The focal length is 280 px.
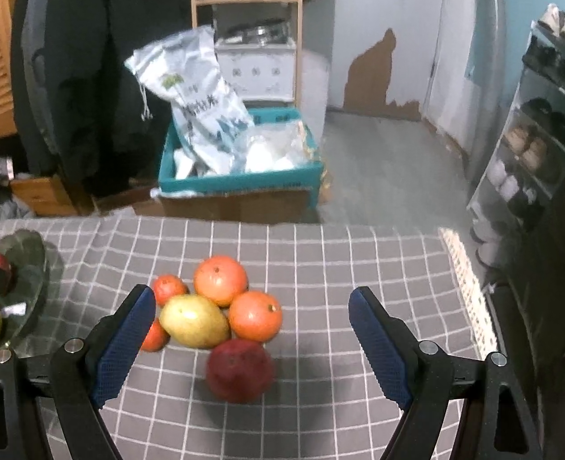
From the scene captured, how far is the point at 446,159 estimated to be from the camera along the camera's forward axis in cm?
134.1

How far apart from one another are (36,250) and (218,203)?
38.3cm

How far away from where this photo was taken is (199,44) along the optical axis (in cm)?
51.1

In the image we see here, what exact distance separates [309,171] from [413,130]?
132.9 centimetres

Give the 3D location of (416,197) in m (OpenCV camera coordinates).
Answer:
(0.585, -0.131, 1.094)

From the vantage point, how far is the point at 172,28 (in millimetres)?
528

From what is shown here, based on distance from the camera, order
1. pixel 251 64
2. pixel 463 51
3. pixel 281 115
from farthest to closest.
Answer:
pixel 463 51 → pixel 281 115 → pixel 251 64

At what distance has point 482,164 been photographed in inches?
43.69

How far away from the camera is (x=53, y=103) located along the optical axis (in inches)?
16.17

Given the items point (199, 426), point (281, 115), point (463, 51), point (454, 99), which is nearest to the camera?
point (199, 426)

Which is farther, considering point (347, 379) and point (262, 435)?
point (347, 379)

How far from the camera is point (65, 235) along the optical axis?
0.370 m

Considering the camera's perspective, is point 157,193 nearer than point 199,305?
No

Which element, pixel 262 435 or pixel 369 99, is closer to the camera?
pixel 262 435

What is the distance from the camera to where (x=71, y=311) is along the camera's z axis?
28.0 cm

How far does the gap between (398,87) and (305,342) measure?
66.95 inches

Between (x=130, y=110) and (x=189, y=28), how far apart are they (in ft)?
0.970

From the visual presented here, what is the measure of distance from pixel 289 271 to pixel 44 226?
1.492 feet

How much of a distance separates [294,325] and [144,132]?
0.563 metres

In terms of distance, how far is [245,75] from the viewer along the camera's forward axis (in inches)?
26.26

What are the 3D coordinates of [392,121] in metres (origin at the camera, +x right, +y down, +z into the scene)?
(0.717, -0.677, 1.579)

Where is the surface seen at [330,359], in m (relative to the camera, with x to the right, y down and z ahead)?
(0.061, 0.156, 0.308)

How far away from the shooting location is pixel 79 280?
31.4 centimetres
